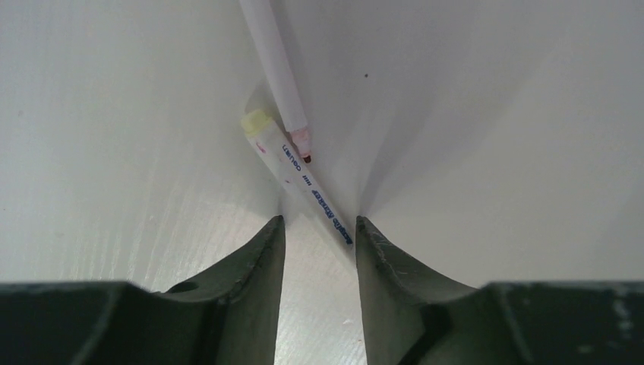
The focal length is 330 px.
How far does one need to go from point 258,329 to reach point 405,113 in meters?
0.095

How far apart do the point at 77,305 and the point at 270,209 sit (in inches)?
4.44

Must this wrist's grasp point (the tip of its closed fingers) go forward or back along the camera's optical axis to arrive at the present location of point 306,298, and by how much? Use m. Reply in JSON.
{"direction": "forward", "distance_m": 0.020}

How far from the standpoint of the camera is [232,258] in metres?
0.096

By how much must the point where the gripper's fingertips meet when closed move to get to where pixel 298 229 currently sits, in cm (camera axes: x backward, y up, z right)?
(-0.2, -0.3, -1.0)

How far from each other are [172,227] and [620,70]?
7.82 inches

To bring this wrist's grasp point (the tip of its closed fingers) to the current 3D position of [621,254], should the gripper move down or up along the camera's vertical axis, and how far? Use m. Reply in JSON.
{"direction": "down", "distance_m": 0.019}

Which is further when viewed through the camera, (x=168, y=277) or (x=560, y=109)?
(x=168, y=277)

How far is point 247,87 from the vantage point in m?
0.123

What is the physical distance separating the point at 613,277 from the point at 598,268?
0.043 feet

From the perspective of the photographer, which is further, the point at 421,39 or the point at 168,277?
the point at 168,277

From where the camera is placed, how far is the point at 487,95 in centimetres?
13.0

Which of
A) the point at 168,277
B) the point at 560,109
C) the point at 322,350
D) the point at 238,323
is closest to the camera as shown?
the point at 238,323

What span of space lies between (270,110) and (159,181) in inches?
2.24

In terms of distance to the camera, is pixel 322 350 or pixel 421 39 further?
pixel 322 350

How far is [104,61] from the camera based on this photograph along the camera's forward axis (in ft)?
0.382

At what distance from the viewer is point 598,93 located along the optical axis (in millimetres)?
132

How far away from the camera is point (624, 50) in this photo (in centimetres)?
12.6

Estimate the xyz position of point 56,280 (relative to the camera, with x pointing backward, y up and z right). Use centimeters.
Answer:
(-15.5, -4.6, -12.8)

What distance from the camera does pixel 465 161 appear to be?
14.2cm

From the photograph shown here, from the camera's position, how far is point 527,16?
118 mm

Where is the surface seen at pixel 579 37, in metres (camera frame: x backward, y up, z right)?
(-0.123, 0.055, 0.097)

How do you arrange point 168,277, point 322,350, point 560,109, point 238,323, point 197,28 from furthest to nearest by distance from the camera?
point 322,350 > point 168,277 > point 560,109 > point 197,28 > point 238,323

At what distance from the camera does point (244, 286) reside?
0.240 ft

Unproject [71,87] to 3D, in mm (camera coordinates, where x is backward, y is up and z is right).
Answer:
(-119, 36, -93)

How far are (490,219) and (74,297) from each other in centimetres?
16.2

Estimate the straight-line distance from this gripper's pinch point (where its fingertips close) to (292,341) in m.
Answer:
0.079
